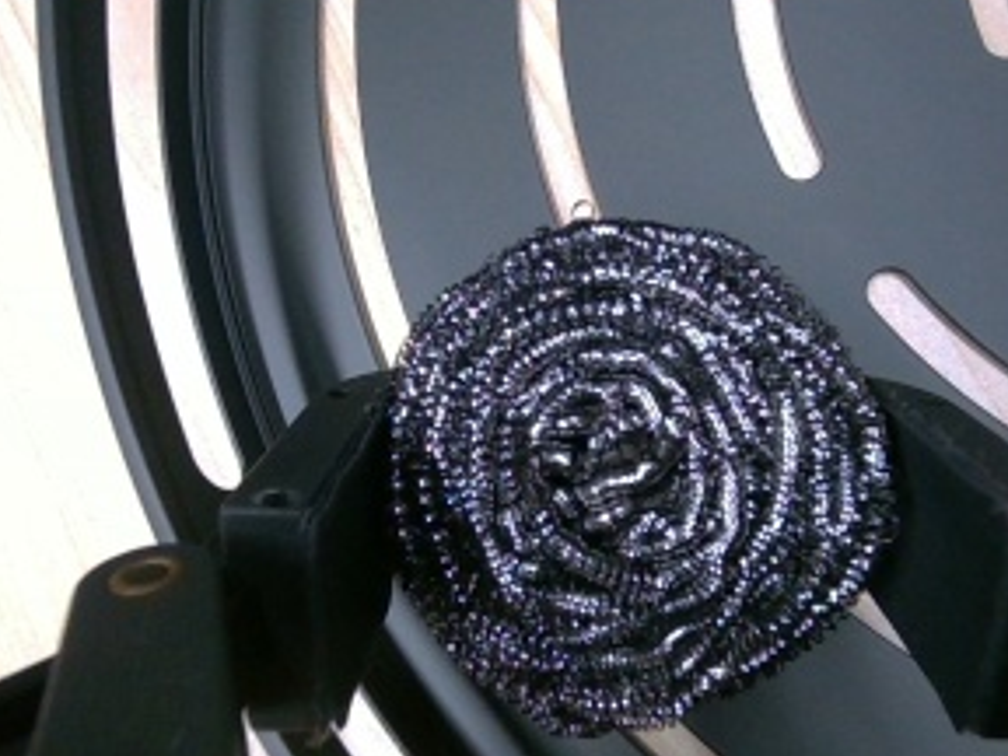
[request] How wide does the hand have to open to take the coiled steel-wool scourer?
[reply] 1.9 in
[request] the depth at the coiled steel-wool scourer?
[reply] 2.7 in
